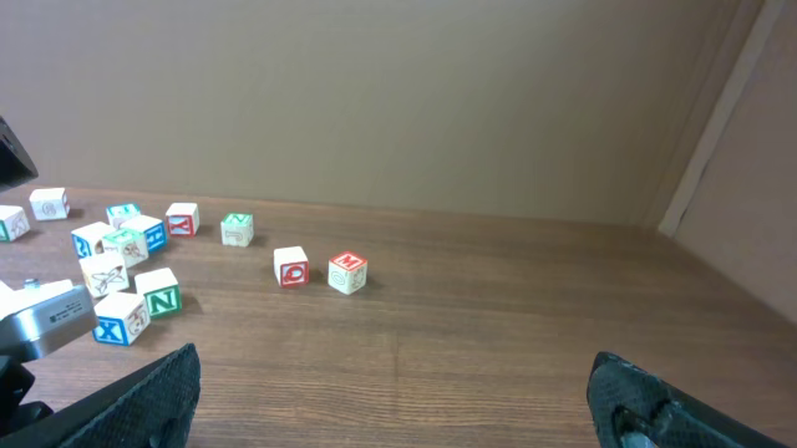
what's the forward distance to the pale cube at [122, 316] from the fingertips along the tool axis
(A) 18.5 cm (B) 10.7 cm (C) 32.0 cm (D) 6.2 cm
A

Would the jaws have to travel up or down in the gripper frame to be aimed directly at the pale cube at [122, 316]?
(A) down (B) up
A

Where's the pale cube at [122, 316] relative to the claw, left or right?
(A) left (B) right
A

